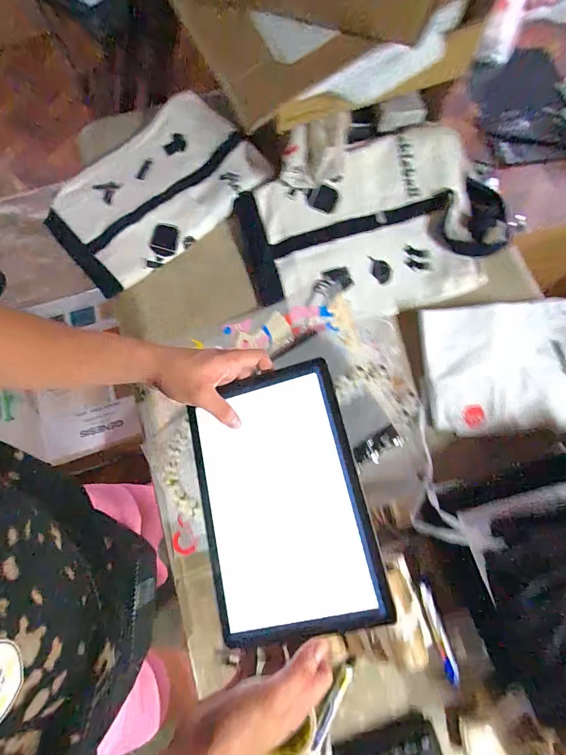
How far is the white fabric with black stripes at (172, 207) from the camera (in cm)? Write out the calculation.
Edge pixels: (76, 263), (241, 129)
Real span ≈ 40.0 cm
Apparent span = √((241 - 76)² + (263 - 129)²) = 213 px
Focal length ≈ 360 px
Depth = focal length · real span / apparent span = 360 · 40.0 / 213 = 67.6 cm
